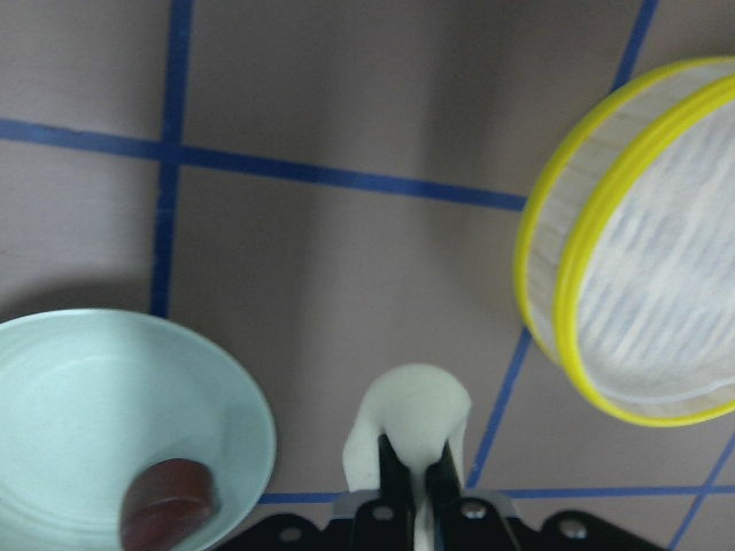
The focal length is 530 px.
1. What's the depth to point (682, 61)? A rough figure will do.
approximately 31 centimeters
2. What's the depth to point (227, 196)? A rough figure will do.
approximately 29 centimeters
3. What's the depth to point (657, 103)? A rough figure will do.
approximately 28 centimeters
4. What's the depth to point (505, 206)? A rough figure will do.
approximately 33 centimeters
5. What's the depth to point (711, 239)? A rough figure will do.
approximately 30 centimeters
